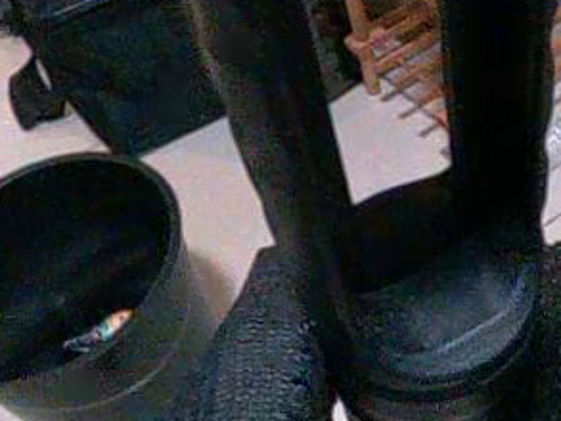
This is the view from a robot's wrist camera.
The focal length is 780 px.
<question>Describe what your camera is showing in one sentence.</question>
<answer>A dark gripper reaches over a light floor beside a round black bin with a small colourful scrap inside, with a dark bag-like object and a brown slatted rack behind.</answer>
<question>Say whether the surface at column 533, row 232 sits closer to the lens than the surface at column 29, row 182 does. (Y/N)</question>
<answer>Y</answer>
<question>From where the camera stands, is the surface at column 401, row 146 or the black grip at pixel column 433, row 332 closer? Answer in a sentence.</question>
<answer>The nearer to the camera, of the surface at column 401, row 146 and the black grip at pixel column 433, row 332, is the black grip at pixel column 433, row 332.</answer>
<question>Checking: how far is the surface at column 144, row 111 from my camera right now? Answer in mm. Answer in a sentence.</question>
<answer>The distance from the camera to the surface at column 144, row 111 comes out to 1049mm.</answer>
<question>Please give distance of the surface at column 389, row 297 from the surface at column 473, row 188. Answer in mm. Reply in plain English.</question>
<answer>Straight-line distance, the surface at column 389, row 297 to the surface at column 473, row 188: 14mm.</answer>
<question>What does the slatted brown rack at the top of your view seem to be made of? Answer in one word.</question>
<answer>Wood</answer>
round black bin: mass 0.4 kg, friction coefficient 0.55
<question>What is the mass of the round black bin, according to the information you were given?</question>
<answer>0.4 kg</answer>
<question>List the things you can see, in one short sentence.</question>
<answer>I can see a black gripper, a round black bin with a small scrap in it, a dark bag-like object, a brown slatted rack and a pale floor.</answer>
